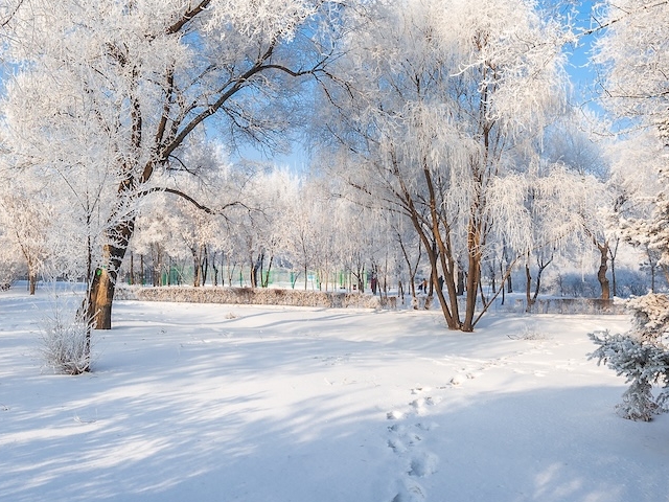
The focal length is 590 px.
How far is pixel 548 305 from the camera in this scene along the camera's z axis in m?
22.9

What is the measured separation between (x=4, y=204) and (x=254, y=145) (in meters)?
19.5

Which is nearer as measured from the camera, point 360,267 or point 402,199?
point 402,199

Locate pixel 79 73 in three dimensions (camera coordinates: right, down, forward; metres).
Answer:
(-4.04, -2.81, 8.75)

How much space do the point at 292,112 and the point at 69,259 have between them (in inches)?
275

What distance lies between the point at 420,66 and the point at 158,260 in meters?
29.0

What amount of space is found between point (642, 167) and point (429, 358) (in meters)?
8.73

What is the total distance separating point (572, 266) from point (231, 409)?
3506 centimetres

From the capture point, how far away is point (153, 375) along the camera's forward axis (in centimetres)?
740

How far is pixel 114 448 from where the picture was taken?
446 cm

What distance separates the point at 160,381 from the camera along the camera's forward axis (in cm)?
705

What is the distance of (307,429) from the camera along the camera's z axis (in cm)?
504

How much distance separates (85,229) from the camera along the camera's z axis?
765 centimetres

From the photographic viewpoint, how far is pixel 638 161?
15809mm

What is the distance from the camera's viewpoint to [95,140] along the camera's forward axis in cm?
784

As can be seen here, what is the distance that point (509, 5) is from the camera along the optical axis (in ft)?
39.7

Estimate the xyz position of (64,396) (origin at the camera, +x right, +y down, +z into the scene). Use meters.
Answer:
(-2.83, 1.48, 6.17)

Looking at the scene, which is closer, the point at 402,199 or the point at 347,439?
the point at 347,439

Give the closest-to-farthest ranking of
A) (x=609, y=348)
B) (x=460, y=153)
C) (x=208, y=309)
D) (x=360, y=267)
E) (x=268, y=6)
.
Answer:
(x=609, y=348)
(x=268, y=6)
(x=460, y=153)
(x=208, y=309)
(x=360, y=267)

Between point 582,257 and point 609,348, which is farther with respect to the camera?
point 582,257

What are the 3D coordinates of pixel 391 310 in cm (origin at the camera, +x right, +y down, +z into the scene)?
(180, 183, 1984)

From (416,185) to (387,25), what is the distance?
12.3 feet

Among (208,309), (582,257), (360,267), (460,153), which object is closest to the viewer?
(460,153)
